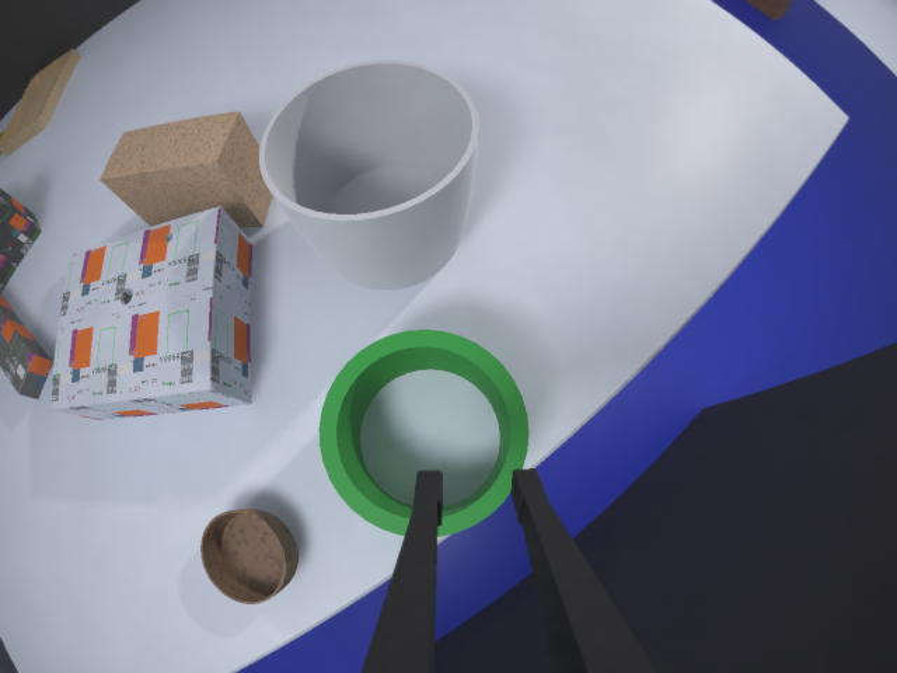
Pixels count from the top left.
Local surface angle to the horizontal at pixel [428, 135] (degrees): 85 deg
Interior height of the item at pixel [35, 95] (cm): 1.4 cm
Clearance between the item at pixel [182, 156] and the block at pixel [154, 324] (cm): 1.2 cm
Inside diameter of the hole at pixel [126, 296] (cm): 1.1 cm
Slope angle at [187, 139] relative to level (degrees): 0 deg
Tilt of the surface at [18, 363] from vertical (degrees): 90 deg
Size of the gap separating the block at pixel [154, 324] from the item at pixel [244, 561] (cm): 6.1 cm
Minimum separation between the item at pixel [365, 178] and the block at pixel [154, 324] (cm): 4.4 cm
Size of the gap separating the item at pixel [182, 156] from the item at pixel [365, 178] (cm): 3.6 cm
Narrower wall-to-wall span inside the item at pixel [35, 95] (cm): 9.3 cm
